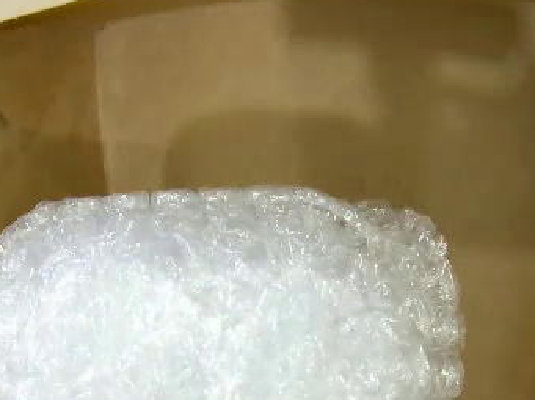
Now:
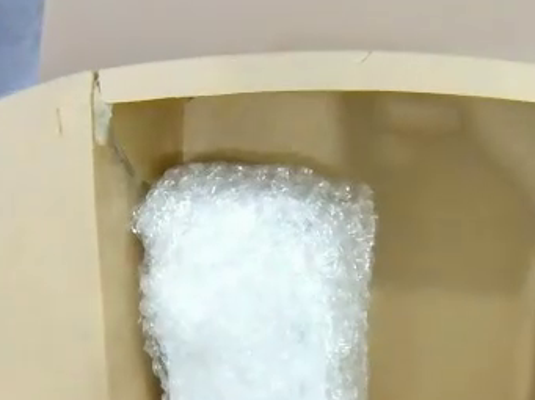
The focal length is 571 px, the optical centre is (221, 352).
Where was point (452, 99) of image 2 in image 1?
out of view
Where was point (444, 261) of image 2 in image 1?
[429, 209]
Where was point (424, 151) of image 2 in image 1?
[394, 66]
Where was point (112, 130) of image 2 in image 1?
out of view
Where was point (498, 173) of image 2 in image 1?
[495, 91]
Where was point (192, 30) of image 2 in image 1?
out of view
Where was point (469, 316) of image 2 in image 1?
[466, 280]
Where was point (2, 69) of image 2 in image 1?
hidden
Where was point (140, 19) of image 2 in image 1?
out of view
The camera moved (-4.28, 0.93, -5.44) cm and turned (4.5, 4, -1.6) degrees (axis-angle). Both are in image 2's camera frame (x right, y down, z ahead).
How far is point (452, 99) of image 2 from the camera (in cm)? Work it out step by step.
Match in image 1: out of view, so can't triangulate
Estimated depth ≈ 22.5 cm
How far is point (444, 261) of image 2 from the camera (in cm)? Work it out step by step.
Match in image 1: (429, 209)
Lens distortion: too large to triangulate
Estimated depth ≈ 25.0 cm
